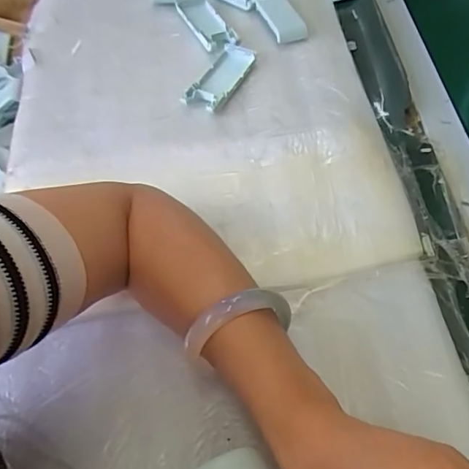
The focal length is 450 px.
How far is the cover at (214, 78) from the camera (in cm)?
47.8
